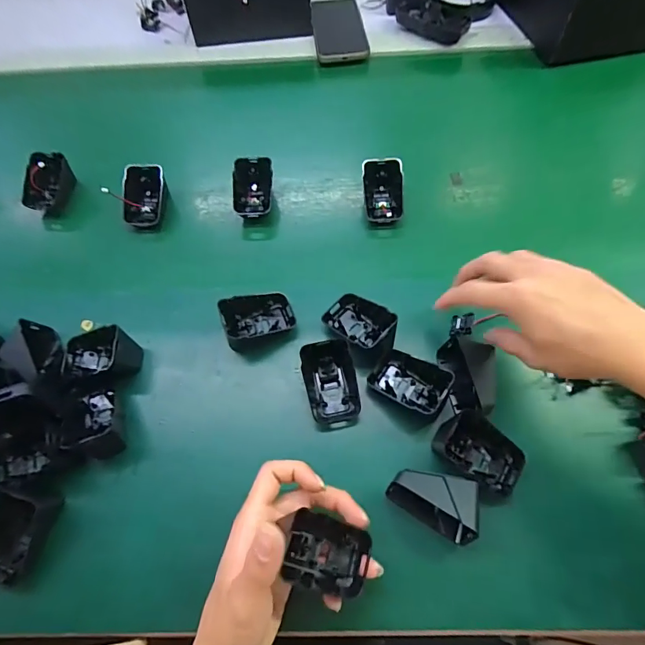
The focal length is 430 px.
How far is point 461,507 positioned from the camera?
0.311m

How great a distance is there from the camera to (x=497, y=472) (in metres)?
0.354

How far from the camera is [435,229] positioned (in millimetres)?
1019

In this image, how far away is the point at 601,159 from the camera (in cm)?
82.2

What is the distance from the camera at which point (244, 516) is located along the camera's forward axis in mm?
295

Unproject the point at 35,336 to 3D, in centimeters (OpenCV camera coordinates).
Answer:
(-27.2, 1.3, 40.4)

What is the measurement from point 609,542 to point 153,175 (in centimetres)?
58.1

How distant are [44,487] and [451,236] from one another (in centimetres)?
93.4

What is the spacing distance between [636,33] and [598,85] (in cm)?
17.0

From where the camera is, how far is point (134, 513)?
400 mm

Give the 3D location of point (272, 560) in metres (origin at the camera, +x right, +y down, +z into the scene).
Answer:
(-0.028, 0.133, 0.239)

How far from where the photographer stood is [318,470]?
0.404m

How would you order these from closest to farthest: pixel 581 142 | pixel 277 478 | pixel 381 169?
pixel 277 478
pixel 381 169
pixel 581 142

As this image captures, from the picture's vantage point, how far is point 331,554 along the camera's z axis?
0.307 m

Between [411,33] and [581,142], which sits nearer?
[411,33]

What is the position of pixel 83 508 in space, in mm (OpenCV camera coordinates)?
(-207, 161, 371)

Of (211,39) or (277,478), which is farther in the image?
(211,39)

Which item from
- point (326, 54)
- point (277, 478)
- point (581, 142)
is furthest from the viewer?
point (581, 142)

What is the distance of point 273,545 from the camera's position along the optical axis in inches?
9.37

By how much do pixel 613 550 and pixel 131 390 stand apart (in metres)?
0.451

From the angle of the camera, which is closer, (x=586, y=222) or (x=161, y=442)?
(x=161, y=442)

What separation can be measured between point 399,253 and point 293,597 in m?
0.859

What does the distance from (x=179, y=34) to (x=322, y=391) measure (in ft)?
2.052
